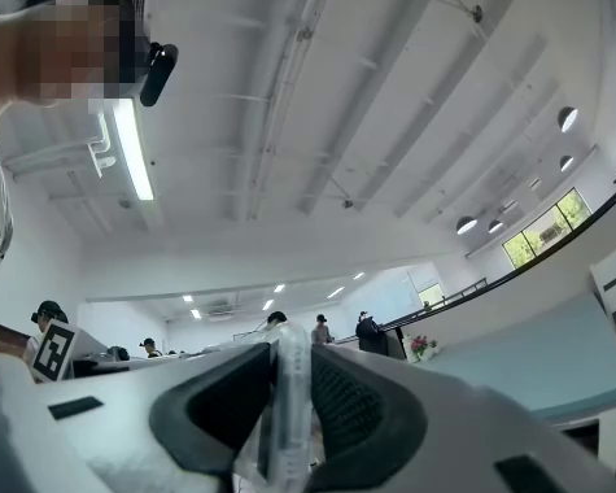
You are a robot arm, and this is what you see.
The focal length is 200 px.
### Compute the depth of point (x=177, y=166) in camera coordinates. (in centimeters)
About 215.8 cm

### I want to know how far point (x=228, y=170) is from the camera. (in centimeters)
About 256.2 cm

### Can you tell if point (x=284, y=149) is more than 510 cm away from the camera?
No

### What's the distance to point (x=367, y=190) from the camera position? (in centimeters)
About 415.1 cm

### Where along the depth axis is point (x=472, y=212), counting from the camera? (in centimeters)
About 526.8 cm

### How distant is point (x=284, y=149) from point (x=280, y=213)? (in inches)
About 52.1 in

